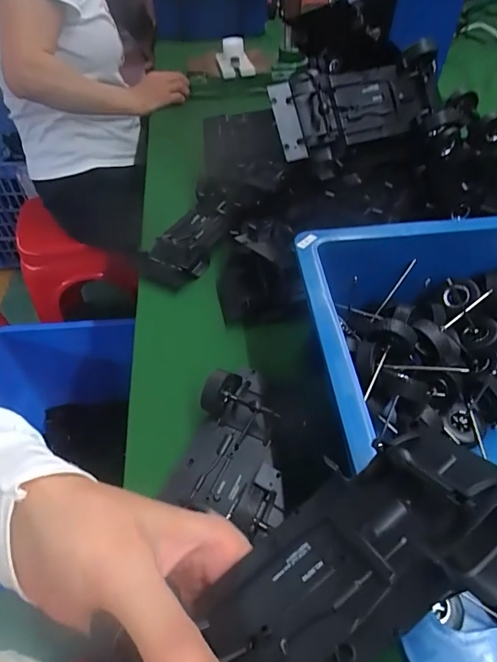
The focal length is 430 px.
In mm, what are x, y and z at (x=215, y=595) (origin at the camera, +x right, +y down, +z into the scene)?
(-14, 113, 183)

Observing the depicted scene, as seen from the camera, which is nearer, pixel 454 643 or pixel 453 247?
pixel 454 643

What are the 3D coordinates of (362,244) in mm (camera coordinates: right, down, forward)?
(100, -76, 378)

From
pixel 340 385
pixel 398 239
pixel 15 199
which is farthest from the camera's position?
pixel 15 199

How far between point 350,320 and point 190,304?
187 mm

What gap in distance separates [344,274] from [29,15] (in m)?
0.81

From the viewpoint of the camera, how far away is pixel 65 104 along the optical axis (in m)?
0.80

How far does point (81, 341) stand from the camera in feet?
3.42

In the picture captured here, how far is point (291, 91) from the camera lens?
0.42 m

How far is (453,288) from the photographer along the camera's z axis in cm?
39.4

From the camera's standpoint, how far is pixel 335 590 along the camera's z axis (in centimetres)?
16.0

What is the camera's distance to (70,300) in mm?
1556

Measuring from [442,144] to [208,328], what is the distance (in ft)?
1.12

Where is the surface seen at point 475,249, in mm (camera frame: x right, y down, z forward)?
(206, -75, 392)

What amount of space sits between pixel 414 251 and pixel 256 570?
0.31 meters

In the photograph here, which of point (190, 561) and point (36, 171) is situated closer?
point (190, 561)

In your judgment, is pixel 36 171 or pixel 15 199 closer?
pixel 36 171

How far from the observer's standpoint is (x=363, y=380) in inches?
13.57

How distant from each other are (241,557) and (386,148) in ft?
1.40

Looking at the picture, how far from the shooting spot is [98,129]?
0.92 m

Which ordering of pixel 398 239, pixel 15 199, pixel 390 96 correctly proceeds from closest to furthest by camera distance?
pixel 398 239 < pixel 390 96 < pixel 15 199

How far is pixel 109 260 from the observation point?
1.07 m

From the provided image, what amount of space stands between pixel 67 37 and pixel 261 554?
3.213ft
